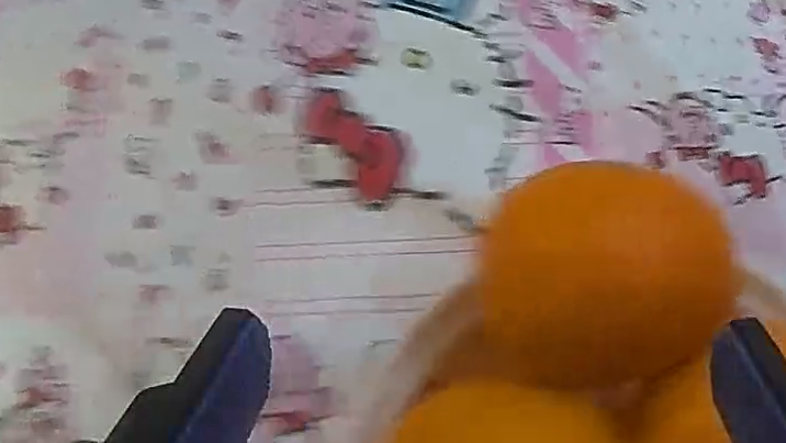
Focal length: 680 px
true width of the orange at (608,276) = 7.7 cm.
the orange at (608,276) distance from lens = 18.0 cm.
